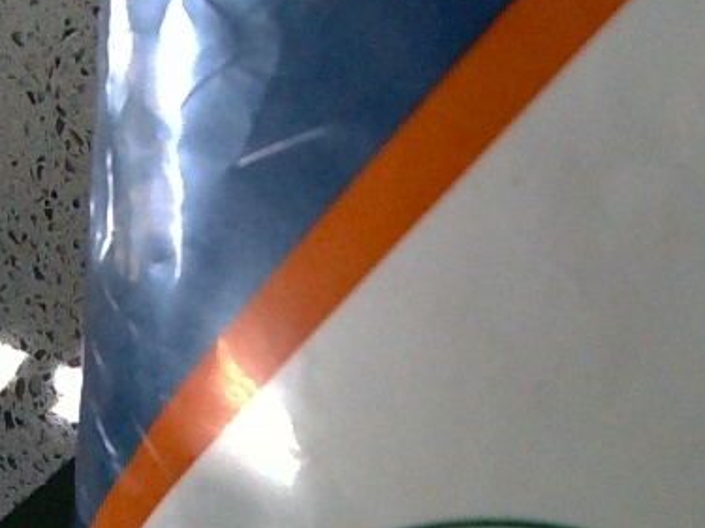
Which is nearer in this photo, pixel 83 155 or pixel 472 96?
pixel 472 96

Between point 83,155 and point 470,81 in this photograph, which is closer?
point 470,81

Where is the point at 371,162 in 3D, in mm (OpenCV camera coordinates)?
(1, -8, 56)

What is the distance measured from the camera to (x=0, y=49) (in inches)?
5.20

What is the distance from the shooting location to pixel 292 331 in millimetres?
58

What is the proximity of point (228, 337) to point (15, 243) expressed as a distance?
9.5 centimetres

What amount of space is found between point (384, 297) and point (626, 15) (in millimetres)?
26

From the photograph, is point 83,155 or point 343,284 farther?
point 83,155

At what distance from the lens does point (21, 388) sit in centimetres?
14.3

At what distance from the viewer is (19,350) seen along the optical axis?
0.14m

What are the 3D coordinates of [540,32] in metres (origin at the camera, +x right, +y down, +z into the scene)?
(0.013, -0.016, 0.053)

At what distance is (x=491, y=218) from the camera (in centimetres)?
5.5

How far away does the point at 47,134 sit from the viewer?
132mm

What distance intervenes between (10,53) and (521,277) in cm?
11.3

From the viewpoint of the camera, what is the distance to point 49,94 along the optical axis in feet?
0.43

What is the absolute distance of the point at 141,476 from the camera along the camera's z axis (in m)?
0.06

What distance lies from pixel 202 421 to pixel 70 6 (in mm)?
94
